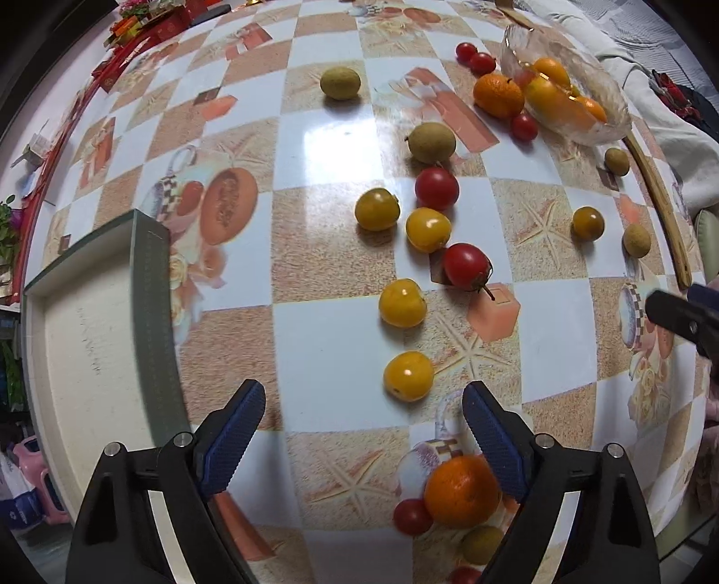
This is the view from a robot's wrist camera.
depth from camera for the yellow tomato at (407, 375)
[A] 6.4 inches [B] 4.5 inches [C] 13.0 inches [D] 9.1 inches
[B] 4.5 inches
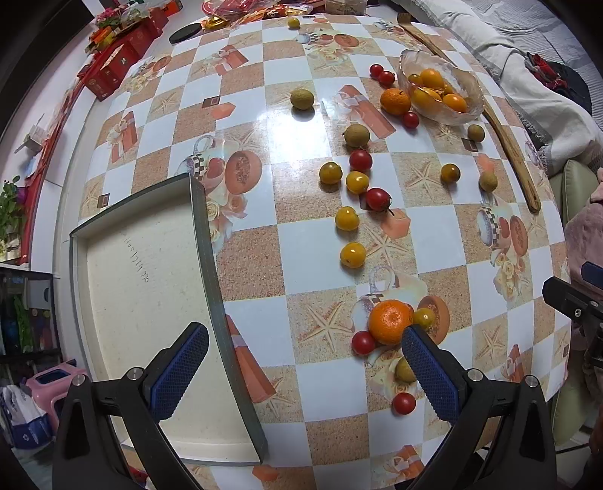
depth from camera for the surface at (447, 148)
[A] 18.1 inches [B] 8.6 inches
[B] 8.6 inches
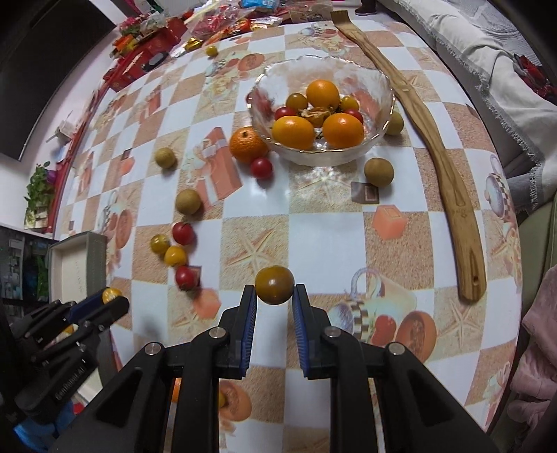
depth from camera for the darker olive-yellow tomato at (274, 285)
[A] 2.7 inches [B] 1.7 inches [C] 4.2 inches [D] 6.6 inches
[C] 4.2 inches
